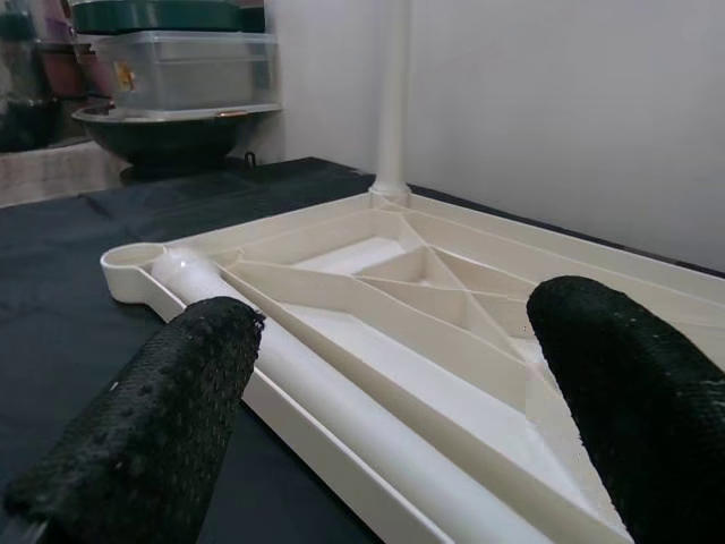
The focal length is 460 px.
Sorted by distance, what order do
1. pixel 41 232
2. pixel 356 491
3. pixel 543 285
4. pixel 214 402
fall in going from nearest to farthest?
pixel 214 402
pixel 543 285
pixel 356 491
pixel 41 232

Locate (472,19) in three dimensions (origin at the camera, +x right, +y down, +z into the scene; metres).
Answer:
(0.143, -0.341, 0.631)

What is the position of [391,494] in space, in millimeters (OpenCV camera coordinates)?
(9, 91, 186)

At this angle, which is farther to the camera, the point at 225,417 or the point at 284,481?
the point at 284,481

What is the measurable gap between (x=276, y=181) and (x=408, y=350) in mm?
510

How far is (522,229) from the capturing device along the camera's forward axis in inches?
18.29

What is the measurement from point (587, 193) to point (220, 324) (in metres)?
0.595

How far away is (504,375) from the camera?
10.86 inches

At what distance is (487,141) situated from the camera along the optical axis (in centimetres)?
66.4

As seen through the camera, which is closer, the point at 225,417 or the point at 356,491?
the point at 225,417

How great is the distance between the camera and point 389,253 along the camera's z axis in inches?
18.98

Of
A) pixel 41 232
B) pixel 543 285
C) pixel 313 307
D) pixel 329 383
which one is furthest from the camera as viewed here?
pixel 41 232

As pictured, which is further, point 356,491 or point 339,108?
point 339,108

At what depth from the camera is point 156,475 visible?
6.0 cm

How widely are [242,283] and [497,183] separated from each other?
0.457 m

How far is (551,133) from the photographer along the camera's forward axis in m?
0.597

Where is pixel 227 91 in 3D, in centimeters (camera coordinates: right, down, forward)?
(-27.4, -34.5, 89.3)

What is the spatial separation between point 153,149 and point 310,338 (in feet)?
2.469

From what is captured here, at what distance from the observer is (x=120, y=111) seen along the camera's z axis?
939 millimetres

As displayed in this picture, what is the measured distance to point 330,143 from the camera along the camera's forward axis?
2.957ft

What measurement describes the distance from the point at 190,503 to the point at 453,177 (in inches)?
27.31

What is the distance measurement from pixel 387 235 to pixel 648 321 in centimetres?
44.8

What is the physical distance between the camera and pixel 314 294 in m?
0.364
